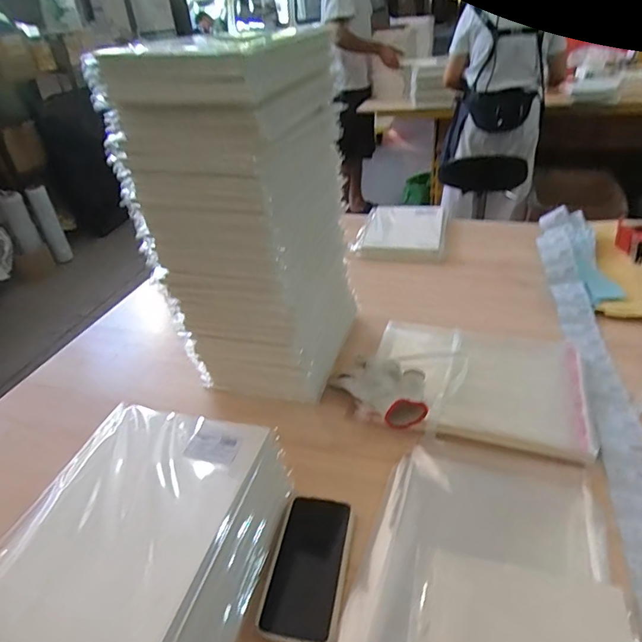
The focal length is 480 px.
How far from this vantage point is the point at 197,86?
0.555 m

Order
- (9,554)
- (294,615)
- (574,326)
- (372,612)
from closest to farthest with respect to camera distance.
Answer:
(9,554)
(372,612)
(294,615)
(574,326)

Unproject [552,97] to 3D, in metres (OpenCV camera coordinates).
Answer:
(1.189, -1.149, 2.445)

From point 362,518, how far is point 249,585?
155mm

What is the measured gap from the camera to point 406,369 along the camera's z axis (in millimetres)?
756

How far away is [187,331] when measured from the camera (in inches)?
29.67

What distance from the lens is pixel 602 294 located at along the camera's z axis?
0.929 m

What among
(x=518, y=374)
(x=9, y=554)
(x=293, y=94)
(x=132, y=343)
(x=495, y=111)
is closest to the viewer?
(x=9, y=554)

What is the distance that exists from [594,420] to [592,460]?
0.235 ft

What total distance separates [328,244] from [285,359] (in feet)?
0.670

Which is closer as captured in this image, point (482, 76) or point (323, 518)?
point (323, 518)

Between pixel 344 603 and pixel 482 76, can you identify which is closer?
pixel 344 603

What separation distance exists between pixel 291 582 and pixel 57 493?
341 mm

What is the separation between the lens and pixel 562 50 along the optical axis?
2.216 m

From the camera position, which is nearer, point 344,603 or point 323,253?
point 344,603

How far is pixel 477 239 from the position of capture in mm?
1231

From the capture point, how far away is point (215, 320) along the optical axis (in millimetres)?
736

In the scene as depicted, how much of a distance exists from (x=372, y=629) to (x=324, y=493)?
160 mm

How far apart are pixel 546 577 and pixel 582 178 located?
2.346 meters

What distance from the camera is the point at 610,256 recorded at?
1048mm

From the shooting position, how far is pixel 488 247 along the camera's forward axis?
1190mm

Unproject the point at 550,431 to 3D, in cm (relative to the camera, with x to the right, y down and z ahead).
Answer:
(31.8, 15.3, 65.7)

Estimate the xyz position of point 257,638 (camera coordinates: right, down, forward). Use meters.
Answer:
(-0.064, 0.322, 0.482)
